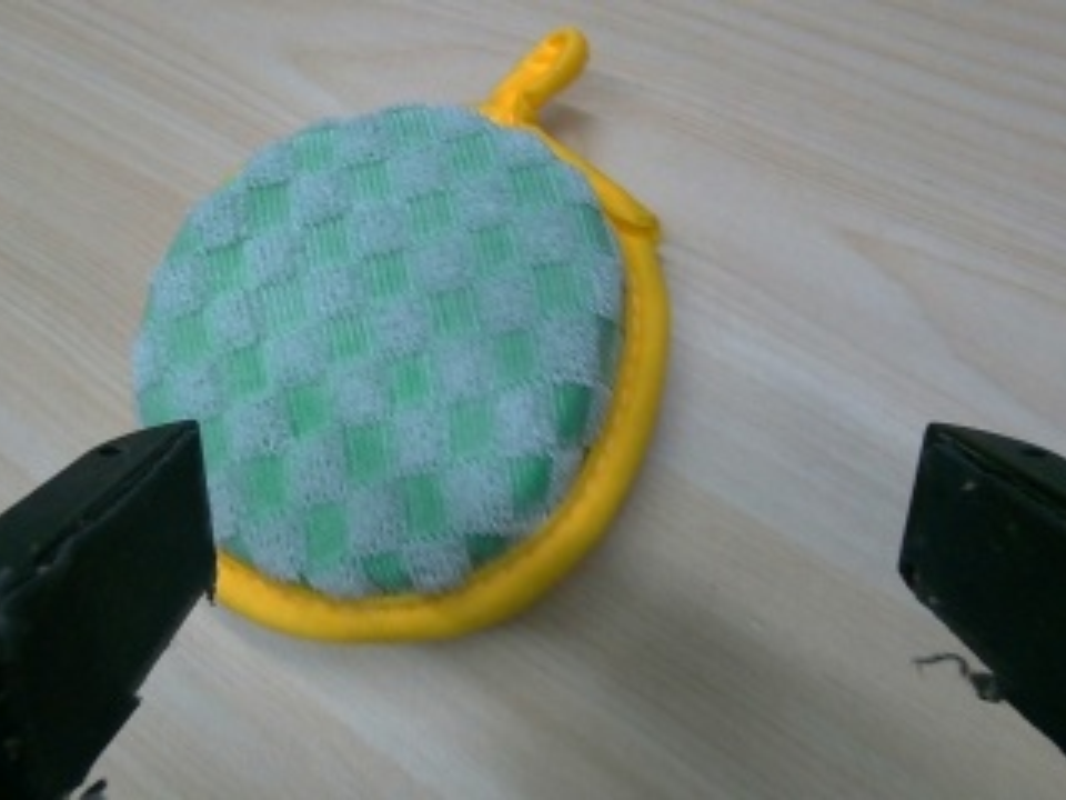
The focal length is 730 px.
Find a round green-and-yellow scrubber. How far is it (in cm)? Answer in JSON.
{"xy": [394, 351], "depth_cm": 14.1}
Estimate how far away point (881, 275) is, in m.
0.163
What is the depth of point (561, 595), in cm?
15.2
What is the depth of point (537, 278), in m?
0.141
